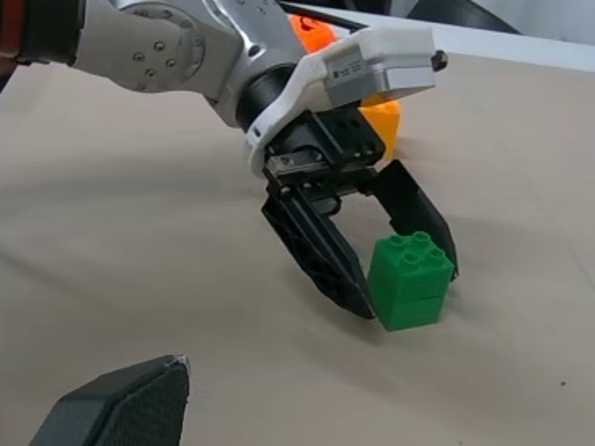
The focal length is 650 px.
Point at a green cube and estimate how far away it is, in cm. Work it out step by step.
Pixel: (411, 272)
Endpoints: (403, 236), (419, 324)
Apparent span = √((419 − 403)² + (324 − 236)²) = 89 px
Real span ≈ 4.7 cm
Depth = focal length × real span / apparent span = 650 × 4.7 / 89 = 34.3 cm
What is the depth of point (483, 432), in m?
0.29
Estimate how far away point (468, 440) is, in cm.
28.6
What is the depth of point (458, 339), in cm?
33.7
